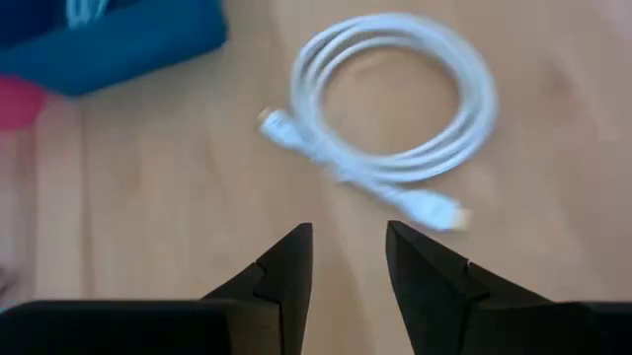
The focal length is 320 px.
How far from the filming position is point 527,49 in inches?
9.22

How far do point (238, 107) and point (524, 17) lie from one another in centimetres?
23.4

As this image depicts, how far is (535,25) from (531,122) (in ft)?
0.269

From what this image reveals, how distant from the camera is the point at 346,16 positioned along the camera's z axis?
0.881 feet

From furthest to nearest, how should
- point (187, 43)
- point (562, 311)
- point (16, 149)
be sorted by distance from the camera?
point (16, 149) → point (187, 43) → point (562, 311)

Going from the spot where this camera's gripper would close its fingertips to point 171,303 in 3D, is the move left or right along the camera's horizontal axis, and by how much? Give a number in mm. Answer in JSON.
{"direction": "left", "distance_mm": 27}

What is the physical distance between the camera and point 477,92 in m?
0.219

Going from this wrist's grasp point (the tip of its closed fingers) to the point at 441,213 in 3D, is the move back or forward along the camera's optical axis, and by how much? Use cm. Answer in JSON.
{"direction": "forward", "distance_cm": 8.9}

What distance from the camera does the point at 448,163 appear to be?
20.4 centimetres

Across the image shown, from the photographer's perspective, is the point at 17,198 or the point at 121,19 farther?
the point at 17,198

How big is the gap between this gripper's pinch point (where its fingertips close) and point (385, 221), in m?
0.113

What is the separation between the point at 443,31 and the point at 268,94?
14.4cm

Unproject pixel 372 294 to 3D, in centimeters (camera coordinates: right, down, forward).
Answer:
(3.6, 7.4, 20.4)

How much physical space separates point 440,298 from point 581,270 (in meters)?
0.182

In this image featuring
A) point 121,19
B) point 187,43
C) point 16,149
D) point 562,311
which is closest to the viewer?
point 562,311

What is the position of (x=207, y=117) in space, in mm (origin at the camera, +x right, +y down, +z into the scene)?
(-90, -51, 262)

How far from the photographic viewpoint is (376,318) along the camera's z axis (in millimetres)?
200

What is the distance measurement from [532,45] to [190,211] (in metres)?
0.285

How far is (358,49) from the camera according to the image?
0.830ft

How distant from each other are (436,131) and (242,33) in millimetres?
188

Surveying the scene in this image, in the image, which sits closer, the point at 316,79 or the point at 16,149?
the point at 316,79

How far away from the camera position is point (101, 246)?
9.61 inches

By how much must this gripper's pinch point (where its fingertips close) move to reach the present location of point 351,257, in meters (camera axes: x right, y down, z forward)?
(0.012, 0.034, 0.103)

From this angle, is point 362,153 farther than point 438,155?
Yes

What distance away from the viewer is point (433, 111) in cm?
23.2

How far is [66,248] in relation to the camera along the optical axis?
9.77 inches

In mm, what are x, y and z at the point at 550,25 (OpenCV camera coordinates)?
(175, -116, 237)
